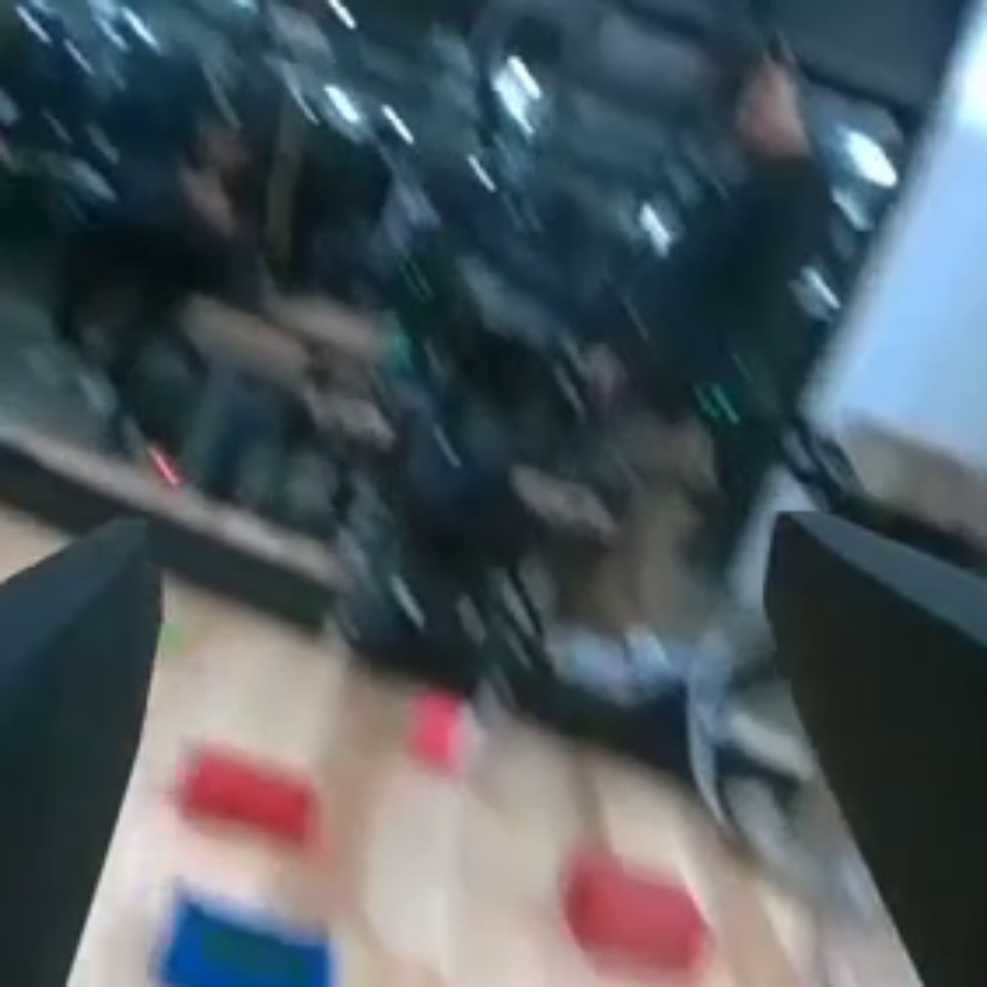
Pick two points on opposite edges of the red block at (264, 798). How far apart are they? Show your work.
Physical span ≈ 6.2 cm
Endpoints: (183, 777), (315, 812)
Span in the image = sqrt((315 - 183)^2 + (812 - 777)^2) = 137 px
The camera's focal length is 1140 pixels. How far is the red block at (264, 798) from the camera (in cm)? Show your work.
Depth = focal length * physical span / span in the image = 1140 * 6.2 / 137 = 51.6 cm
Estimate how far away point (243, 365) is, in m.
2.114
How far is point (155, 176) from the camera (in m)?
4.416
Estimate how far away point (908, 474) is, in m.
4.371
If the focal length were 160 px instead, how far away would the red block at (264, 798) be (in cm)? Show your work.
Depth = focal length * physical span / span in the image = 160 * 6.2 / 137 = 7.2 cm
